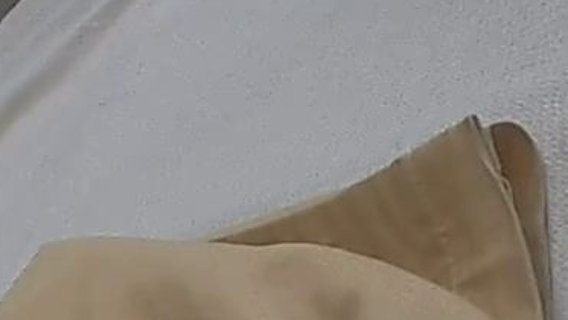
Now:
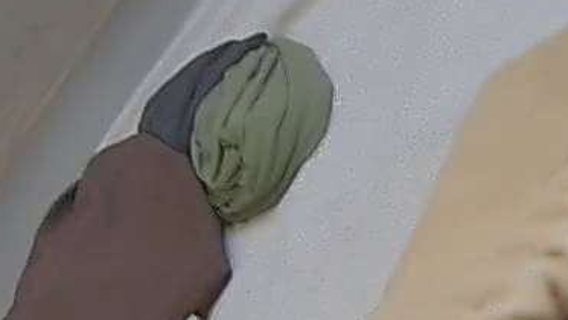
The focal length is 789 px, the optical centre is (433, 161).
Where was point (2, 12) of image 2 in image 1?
out of view
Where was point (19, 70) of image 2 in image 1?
out of view
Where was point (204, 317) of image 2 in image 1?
out of view
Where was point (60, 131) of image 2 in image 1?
out of view
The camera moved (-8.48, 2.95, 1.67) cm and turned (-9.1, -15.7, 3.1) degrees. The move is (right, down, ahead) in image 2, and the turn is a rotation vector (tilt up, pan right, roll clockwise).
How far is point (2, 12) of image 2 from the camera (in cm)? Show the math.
Same point in image 1: out of view, so can't triangulate
Depth by eye ~ 93.8 cm
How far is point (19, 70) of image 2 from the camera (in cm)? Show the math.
Same point in image 1: out of view, so can't triangulate
Depth by eye ~ 93.8 cm
